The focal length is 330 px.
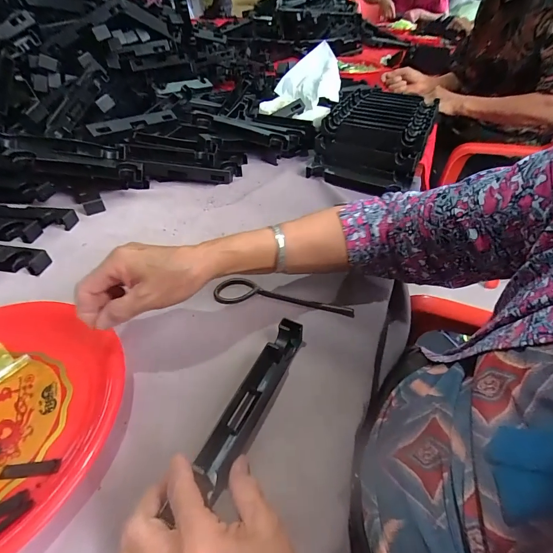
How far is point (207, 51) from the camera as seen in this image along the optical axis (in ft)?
3.130

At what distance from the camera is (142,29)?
0.734m

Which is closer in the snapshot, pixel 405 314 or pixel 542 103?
pixel 405 314

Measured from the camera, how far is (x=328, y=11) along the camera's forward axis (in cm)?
158.9

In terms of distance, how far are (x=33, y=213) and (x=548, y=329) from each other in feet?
2.190

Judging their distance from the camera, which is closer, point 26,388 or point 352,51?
point 26,388

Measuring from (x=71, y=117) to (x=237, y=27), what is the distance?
5.225ft

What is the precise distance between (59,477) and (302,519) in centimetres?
20.1

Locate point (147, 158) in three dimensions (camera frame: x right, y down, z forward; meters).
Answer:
(-0.238, -0.221, 0.616)

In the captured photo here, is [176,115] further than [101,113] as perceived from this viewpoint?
Yes

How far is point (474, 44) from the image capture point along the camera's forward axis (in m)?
0.887

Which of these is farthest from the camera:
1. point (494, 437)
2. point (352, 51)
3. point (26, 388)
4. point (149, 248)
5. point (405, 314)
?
point (352, 51)

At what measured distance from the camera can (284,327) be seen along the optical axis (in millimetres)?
362

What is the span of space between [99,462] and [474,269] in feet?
1.286

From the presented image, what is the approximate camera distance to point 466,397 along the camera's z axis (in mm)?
302

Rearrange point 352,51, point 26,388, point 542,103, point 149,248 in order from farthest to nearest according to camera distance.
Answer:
point 352,51
point 542,103
point 26,388
point 149,248

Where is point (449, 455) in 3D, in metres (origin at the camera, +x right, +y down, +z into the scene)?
(0.139, 0.141, 0.268)

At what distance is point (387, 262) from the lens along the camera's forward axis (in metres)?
0.380

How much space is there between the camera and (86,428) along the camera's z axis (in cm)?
31.6

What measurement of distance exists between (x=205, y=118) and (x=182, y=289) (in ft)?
1.513

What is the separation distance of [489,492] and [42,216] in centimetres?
63.9

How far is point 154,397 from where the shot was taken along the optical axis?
1.137 feet

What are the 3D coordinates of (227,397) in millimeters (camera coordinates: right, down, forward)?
(-48, 121, 349)
